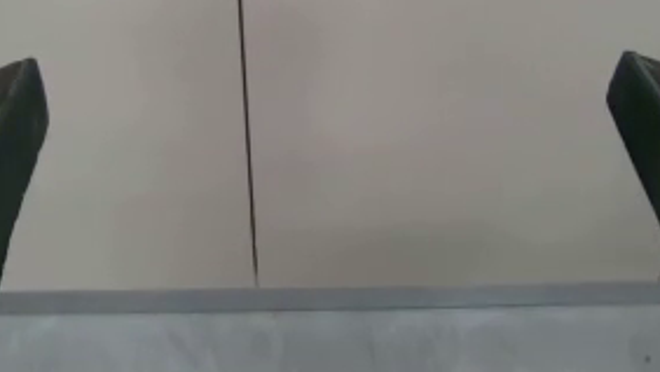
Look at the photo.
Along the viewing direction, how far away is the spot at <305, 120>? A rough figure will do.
The depth is 0.62 metres.
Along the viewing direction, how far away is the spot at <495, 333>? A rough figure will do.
The depth is 0.87 metres.
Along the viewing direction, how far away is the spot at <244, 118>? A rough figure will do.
The depth is 0.61 metres.
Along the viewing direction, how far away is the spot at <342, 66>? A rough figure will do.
The depth is 0.59 metres.
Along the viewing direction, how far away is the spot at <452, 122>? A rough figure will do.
The depth is 0.63 metres.
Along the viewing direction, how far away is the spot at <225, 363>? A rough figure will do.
The depth is 0.83 metres.
